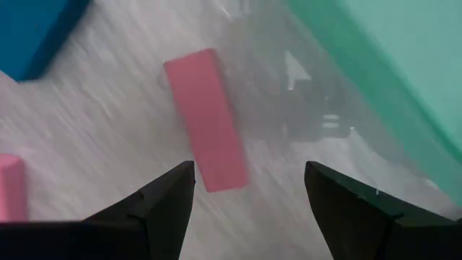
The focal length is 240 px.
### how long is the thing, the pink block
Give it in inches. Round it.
Somewhere around 3 in.

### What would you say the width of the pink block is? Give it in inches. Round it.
1 in or so.

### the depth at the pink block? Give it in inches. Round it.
Looks like 5 in.

